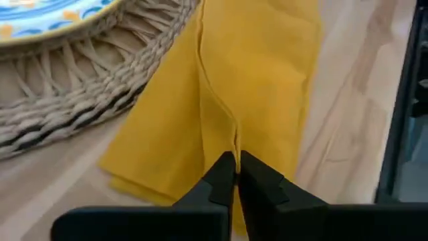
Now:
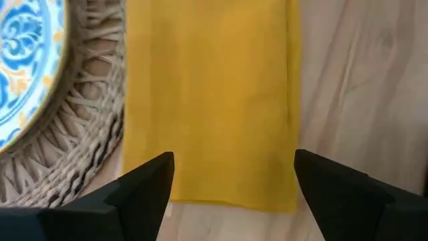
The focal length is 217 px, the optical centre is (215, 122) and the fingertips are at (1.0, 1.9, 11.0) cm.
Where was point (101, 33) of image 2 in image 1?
[147, 16]
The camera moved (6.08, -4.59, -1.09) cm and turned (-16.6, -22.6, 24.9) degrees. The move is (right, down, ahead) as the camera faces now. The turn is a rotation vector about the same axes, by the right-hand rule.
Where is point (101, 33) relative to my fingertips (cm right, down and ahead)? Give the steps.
Match in image 1: (147, 16)
Lens distortion: small
With the camera's turn undone = (147, 16) rotated by (16.6, 22.6, -24.9) degrees = (173, -34)
Shift in x = 173 − 101 = 72 px
Pixels from centre = 173 − 215 = -42 px
Depth = (focal length × move right − pixels from centre × move ahead) ÷ shift = (217 × 6.08 − (-42) × (-1.09)) ÷ 72 = (1319.36 − 45.78) ÷ 72 = 1273.58 ÷ 72 = 17.7 cm
Right of the camera = (x − centre x) × depth ÷ focal length = (101 − 215) × 17.7 ÷ 217 = -9.3 cm
Down from the camera = (y − centre y) × depth ÷ focal length = (33 − 122) × 17.7 ÷ 217 = -7.3 cm
Offset = (right, down, depth) − fingertips = (-9.3, -7.3, 17.7) − (1.0, 1.9, 11.0) = (-10.3, -9.2, 6.7) cm
Would the fingertips close on that exact spot? no
